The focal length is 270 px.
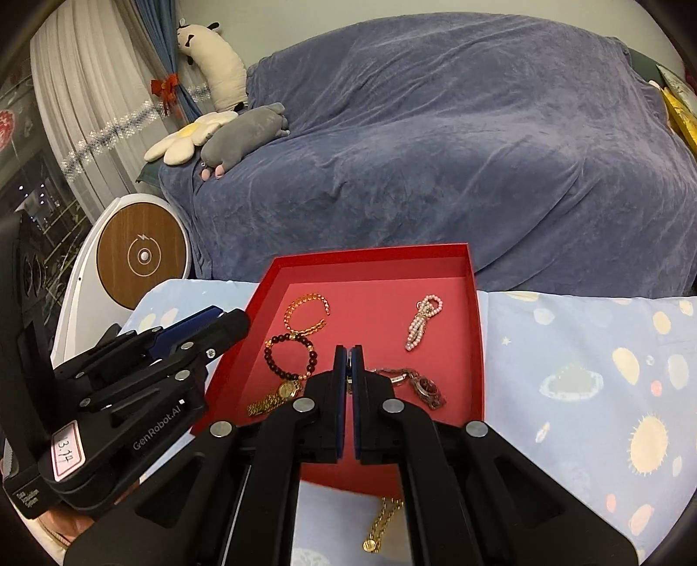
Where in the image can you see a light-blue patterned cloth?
[588, 370]

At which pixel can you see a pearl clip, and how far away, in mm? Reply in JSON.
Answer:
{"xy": [423, 320], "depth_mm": 259}

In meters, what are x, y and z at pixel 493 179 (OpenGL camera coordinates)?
(0.356, 0.254, -0.555)

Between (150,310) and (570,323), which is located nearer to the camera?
(570,323)

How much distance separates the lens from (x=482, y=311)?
0.844 ft

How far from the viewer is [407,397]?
0.219 metres

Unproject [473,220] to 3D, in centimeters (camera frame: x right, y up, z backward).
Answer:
(32.3, 16.1, -62.7)

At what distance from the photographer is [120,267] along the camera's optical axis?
76.7 cm

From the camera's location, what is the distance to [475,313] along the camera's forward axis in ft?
0.713

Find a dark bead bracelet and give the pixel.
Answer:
(290,357)

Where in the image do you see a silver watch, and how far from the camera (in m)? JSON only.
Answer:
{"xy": [414, 383], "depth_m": 0.217}

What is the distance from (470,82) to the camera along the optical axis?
2.275 feet

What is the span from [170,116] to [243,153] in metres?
0.817

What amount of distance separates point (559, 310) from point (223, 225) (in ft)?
3.561

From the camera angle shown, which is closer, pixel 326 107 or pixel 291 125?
pixel 326 107

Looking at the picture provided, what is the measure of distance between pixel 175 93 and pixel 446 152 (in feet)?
5.138

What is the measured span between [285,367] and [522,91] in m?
1.102

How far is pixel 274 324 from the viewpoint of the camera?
0.327 meters

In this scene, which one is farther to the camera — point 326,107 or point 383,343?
point 326,107

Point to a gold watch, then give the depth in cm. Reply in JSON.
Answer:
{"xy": [275, 396], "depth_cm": 24.9}

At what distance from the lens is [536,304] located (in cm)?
23.9

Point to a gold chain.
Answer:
[381, 525]

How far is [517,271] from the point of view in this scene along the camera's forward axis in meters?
0.629
